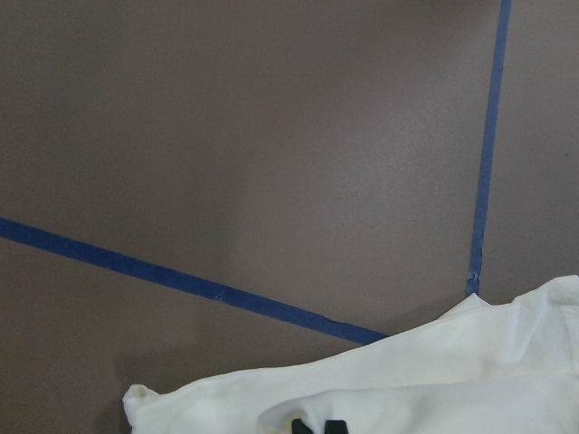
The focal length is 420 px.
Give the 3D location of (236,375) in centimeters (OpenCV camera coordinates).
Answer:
(-2.8, 8.3, 22.4)

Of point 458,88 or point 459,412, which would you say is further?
point 458,88

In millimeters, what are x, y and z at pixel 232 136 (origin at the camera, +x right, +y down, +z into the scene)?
(-38, -55, 275)

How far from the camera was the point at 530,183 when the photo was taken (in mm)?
326

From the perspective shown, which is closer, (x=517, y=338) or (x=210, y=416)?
(x=210, y=416)

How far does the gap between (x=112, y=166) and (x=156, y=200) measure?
0.03 m

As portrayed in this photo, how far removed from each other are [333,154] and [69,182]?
0.17 metres

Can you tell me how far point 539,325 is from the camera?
0.28 m

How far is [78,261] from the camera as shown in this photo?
233 millimetres

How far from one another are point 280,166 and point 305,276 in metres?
0.07

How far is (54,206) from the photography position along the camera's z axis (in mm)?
237

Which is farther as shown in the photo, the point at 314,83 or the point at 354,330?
the point at 314,83

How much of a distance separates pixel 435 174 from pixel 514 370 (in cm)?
13.9

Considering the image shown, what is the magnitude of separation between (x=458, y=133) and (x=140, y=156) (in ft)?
0.76

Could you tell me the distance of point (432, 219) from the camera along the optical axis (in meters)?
0.29

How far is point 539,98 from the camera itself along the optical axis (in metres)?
0.35

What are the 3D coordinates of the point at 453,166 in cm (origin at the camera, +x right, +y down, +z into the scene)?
(12.1, -3.9, 31.2)

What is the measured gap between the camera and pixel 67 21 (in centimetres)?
26.7

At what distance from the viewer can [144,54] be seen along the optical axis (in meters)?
0.27

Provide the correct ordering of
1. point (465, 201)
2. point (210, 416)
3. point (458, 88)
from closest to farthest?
point (210, 416), point (465, 201), point (458, 88)

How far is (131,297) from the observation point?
0.769 ft

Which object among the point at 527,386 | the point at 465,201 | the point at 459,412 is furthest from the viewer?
the point at 465,201

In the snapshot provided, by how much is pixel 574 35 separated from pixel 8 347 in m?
0.50
